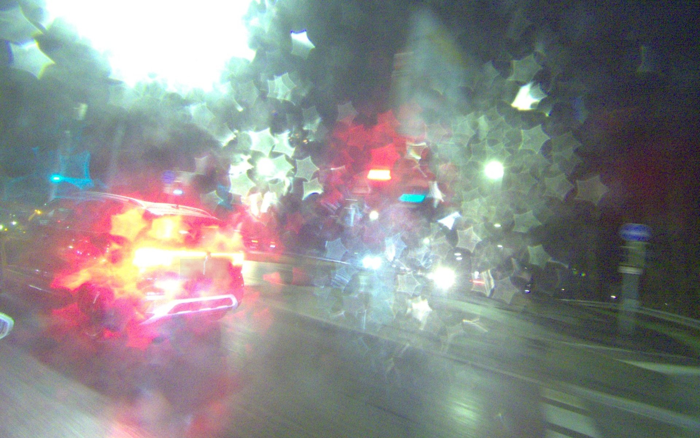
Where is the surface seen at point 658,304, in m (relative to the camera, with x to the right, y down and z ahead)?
(14.88, 3.55, 17.43)

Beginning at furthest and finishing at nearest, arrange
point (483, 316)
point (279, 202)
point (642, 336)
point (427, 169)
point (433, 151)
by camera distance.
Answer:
point (279, 202) > point (642, 336) > point (483, 316) > point (427, 169) > point (433, 151)

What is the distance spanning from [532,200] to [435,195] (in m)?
23.1

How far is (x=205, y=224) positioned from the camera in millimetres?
4207

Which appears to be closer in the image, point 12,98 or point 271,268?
point 271,268

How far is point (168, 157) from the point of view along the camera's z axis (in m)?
15.9

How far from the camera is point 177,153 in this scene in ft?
52.5

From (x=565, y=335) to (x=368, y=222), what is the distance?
6.12 m

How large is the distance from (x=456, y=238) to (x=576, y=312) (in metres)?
14.0

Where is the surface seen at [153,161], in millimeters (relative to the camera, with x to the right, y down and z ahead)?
(-8602, -2823, 15629)

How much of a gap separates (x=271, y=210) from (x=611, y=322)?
217 ft

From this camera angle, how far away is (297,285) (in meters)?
10.8

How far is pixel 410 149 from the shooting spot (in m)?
6.69

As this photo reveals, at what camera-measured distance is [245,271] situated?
14.9 ft

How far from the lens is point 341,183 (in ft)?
37.6

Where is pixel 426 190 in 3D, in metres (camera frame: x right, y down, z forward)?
(1.57, -0.77, 7.51)

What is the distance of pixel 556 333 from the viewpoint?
963 cm

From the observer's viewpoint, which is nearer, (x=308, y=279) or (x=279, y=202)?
(x=308, y=279)

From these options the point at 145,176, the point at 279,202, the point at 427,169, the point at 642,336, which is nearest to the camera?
the point at 427,169

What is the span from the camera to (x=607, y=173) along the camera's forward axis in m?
22.3

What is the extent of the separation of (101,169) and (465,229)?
502 inches

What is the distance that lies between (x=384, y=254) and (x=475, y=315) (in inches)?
200

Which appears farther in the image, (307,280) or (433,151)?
(307,280)
